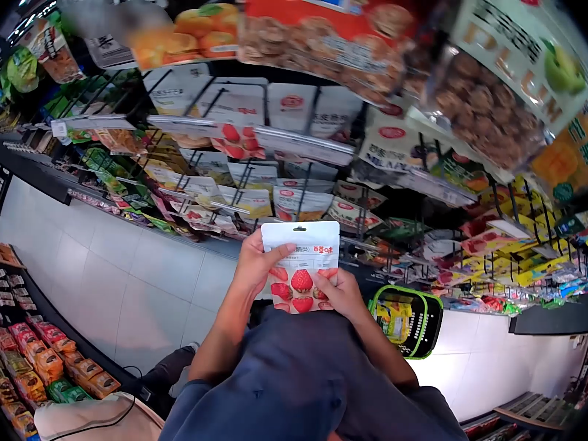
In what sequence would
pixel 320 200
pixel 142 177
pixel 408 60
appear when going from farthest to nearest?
pixel 142 177
pixel 320 200
pixel 408 60

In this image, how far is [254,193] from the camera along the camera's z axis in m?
0.590

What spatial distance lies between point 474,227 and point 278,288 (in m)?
0.549

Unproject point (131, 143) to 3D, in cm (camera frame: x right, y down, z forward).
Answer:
(-40.9, -19.5, 43.8)

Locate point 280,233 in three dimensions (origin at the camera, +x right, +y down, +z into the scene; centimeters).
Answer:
(-2.2, 2.2, 38.9)

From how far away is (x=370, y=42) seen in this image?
0.407ft

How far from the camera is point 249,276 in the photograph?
367 mm

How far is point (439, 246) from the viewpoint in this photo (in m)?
0.600

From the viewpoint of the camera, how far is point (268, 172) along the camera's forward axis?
0.618 metres

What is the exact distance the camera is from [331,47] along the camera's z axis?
0.141 metres

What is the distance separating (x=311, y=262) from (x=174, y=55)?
38.2 cm

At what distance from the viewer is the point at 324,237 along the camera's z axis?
15.13 inches

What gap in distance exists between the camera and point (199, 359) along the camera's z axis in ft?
1.093

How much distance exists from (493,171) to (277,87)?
0.327 metres

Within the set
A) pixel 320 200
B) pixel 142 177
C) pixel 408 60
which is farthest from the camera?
pixel 142 177

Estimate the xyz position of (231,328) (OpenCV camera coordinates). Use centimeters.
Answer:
(-11.3, 19.7, 36.7)

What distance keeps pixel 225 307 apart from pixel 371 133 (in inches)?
15.42

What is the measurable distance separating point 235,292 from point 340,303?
19.2 cm

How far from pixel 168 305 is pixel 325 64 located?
5.383 feet

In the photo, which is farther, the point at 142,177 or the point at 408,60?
the point at 142,177

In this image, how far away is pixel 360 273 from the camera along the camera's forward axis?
1.042m

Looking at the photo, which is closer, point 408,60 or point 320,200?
point 408,60
